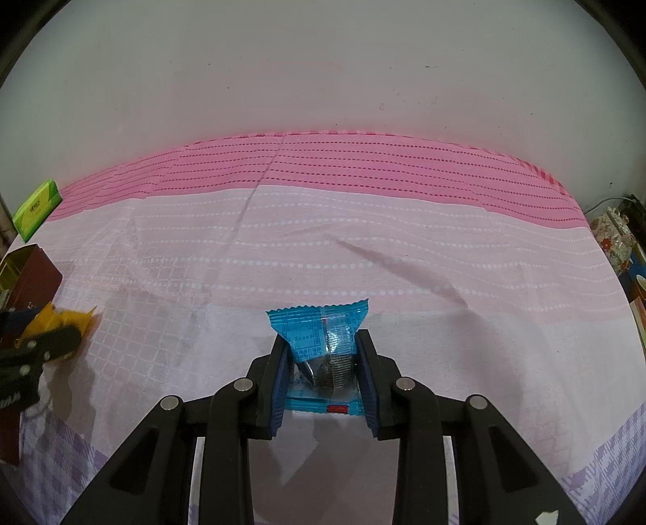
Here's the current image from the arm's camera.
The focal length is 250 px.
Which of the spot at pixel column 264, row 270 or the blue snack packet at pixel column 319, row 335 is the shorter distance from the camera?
The blue snack packet at pixel column 319, row 335.
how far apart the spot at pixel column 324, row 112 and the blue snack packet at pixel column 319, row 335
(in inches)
~12.1 in.
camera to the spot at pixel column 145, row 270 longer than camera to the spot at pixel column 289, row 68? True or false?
False.
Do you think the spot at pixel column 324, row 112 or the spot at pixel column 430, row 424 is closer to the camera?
The spot at pixel column 430, row 424.
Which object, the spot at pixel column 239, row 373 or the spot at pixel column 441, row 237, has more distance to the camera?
The spot at pixel column 441, row 237.
